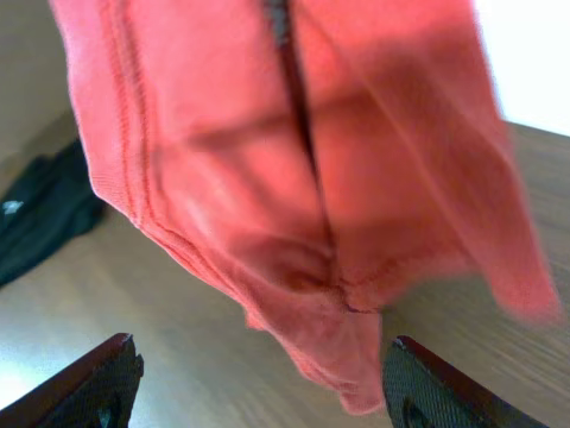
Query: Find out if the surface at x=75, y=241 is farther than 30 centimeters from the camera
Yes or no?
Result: Yes
